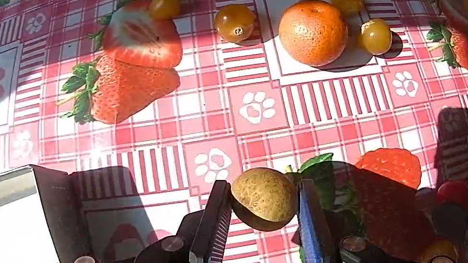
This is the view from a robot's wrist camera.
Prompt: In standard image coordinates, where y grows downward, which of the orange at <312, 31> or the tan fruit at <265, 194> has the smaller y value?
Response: the orange

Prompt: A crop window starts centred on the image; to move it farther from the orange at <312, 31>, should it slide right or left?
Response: left

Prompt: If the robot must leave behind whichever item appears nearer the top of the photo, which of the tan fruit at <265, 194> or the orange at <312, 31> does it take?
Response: the tan fruit

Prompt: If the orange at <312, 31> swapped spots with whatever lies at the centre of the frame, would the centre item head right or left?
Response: right

